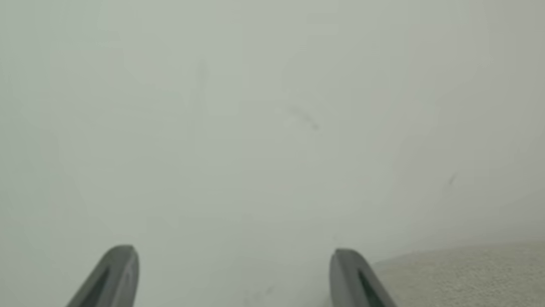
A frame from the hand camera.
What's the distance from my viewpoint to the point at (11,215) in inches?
22.5
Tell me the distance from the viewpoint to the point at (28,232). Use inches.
22.8
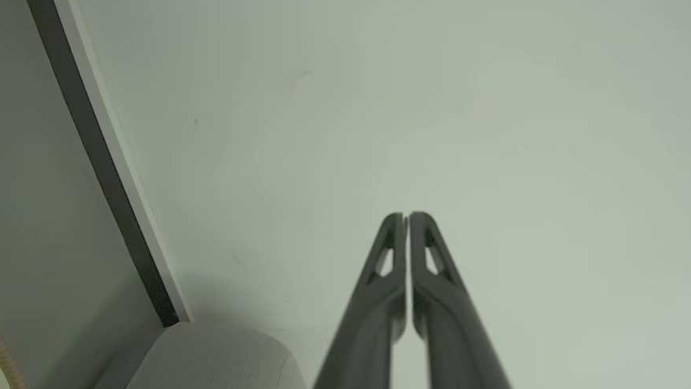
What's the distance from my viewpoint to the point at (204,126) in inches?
25.7
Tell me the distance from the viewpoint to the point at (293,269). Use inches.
31.1
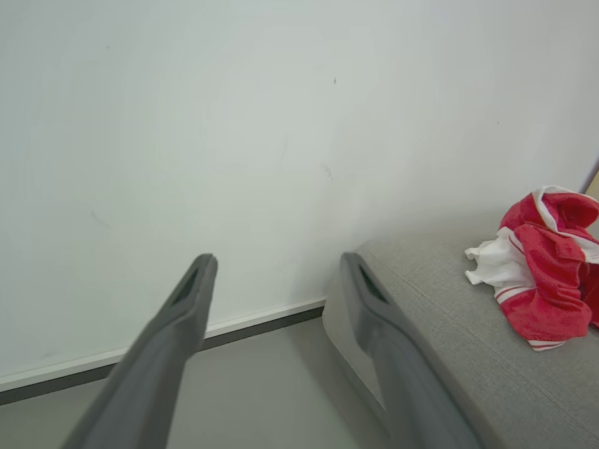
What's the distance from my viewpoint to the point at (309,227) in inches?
27.8
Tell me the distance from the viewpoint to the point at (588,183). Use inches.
56.2
